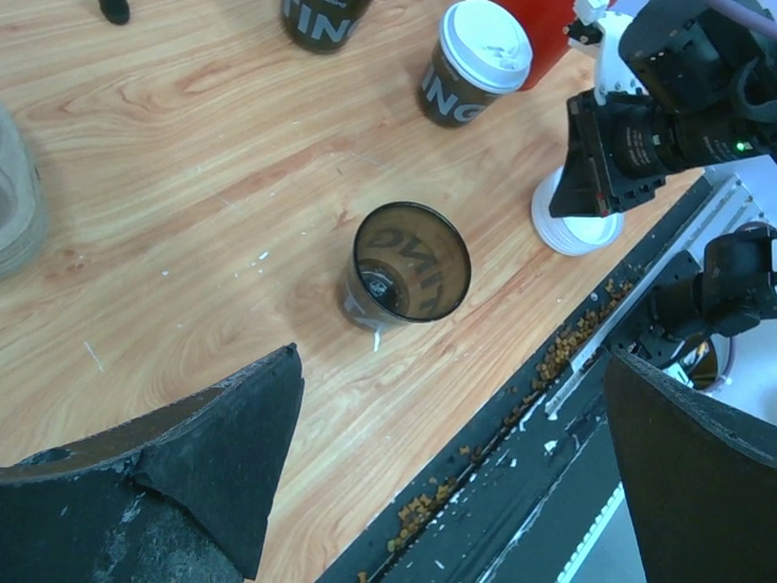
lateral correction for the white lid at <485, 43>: right
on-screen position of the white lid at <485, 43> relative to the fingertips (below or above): above
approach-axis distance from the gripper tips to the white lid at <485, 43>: 37 cm
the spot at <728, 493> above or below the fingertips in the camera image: below
